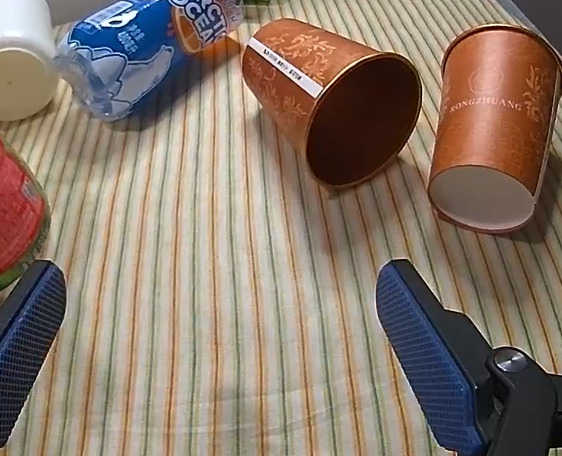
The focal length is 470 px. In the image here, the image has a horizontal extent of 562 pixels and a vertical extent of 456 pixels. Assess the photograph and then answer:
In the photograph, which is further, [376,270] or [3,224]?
[376,270]

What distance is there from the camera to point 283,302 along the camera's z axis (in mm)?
206

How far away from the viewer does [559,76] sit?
20.2 cm

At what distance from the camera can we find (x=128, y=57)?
9.51 inches

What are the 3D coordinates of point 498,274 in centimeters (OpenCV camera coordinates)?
(10.2, 2.5, 20.4)

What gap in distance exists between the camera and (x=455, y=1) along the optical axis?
33.5 cm

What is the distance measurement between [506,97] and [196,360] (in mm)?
174

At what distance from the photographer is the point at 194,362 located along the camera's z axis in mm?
191

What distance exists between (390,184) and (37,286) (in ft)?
0.61

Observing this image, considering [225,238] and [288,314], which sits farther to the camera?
[225,238]

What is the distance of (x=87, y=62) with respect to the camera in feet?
0.76

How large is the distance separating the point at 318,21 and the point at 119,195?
203mm

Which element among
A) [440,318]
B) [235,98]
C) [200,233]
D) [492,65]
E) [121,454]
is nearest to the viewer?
[440,318]

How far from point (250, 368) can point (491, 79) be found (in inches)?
6.45

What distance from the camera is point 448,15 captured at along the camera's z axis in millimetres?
324

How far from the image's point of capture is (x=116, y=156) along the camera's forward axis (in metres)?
0.26

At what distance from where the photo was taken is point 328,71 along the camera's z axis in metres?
0.19

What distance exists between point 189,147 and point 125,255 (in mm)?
76

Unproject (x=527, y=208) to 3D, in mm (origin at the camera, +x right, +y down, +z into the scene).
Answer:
(109, -4, 187)

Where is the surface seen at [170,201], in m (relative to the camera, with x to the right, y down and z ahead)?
(-0.057, -0.013, 0.241)

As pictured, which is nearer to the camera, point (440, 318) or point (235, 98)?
point (440, 318)

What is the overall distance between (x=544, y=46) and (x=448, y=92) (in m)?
0.06

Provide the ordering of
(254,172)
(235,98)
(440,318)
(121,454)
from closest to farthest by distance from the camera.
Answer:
(440,318) < (121,454) < (254,172) < (235,98)
